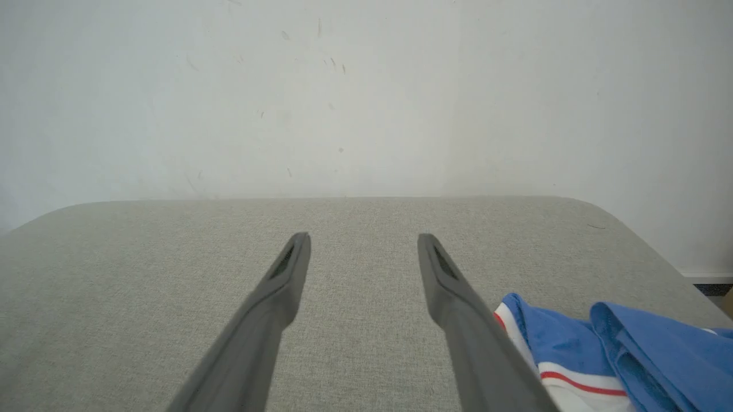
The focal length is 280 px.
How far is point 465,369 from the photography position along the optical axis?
0.213 feet

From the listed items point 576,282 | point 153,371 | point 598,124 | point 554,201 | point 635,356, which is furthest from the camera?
point 598,124

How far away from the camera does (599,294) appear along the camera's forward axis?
264mm

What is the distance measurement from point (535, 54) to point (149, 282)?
2.165ft

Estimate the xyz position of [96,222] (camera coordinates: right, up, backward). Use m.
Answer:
(-0.447, -0.029, -0.457)

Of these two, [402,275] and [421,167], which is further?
[421,167]

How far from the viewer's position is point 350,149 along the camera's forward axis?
60.2cm

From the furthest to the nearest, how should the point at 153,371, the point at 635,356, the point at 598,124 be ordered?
the point at 598,124
the point at 153,371
the point at 635,356

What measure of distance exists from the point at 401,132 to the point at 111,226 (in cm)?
52.6

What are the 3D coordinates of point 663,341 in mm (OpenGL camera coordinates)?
(203, -93, -182)

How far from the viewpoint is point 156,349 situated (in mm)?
237

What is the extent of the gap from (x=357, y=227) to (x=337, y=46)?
1.151 feet

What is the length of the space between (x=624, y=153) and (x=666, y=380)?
540mm

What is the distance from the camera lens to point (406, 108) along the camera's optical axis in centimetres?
55.0

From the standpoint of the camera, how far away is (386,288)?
0.280m

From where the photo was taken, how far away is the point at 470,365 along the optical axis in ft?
0.208

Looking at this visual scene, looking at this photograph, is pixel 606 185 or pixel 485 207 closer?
pixel 485 207

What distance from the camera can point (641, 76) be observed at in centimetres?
47.3

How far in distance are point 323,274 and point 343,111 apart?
373 millimetres

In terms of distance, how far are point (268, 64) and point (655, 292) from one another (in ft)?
2.148

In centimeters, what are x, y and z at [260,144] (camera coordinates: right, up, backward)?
(-22.9, 13.3, -62.0)

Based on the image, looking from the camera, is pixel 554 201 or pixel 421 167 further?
pixel 421 167

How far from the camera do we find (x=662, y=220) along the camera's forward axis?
588 mm
